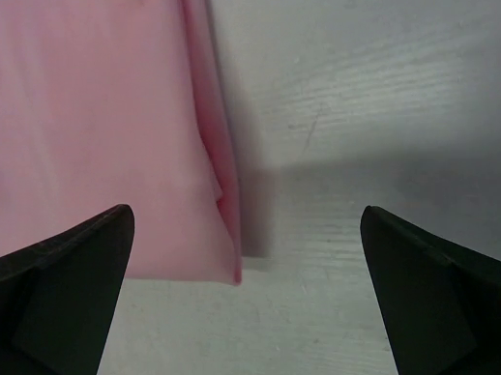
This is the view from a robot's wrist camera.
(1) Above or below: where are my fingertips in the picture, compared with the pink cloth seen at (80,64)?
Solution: Below.
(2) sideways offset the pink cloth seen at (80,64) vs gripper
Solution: Left: 11.5 centimetres.
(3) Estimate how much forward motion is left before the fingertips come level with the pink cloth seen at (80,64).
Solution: 14.3 centimetres.
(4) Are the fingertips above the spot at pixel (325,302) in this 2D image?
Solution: Yes.
